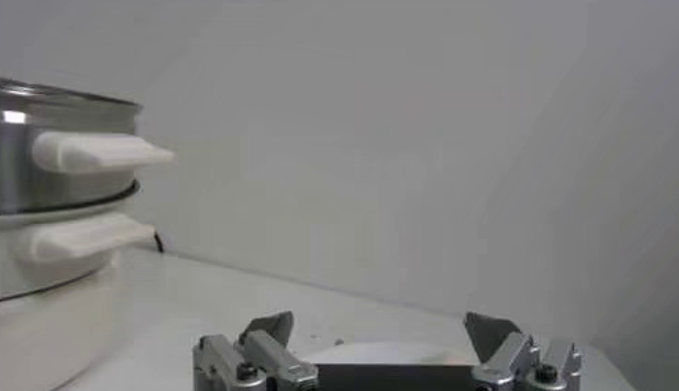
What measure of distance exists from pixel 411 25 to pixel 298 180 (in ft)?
0.832

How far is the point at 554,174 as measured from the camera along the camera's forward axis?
57.1 cm

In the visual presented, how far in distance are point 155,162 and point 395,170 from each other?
34.3 centimetres

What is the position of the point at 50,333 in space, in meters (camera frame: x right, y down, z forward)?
(-0.207, 0.099, 0.327)

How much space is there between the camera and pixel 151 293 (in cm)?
55.2

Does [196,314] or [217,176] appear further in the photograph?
[217,176]

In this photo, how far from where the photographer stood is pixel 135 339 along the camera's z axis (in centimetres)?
44.7

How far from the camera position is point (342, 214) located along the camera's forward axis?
2.085 ft

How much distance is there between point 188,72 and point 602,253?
0.619 meters

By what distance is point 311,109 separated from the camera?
0.625 m

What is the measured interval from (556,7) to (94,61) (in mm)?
642

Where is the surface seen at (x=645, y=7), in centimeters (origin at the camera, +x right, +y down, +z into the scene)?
(36.3, -22.2, 52.4)

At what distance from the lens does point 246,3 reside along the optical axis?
62.8 centimetres

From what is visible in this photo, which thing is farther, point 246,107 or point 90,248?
point 246,107

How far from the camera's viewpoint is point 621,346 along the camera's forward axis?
58.6 centimetres

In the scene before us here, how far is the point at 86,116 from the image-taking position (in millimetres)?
316

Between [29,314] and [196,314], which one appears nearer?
[29,314]

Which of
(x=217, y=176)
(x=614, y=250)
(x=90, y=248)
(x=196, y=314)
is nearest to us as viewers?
(x=90, y=248)

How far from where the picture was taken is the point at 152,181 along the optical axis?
0.689 m

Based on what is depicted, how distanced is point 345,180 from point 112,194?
328 mm

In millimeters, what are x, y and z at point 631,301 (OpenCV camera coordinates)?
(389, 141, 575)

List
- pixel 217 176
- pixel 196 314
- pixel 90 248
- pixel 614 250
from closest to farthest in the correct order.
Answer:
pixel 90 248
pixel 196 314
pixel 614 250
pixel 217 176

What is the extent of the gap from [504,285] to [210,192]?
439 millimetres
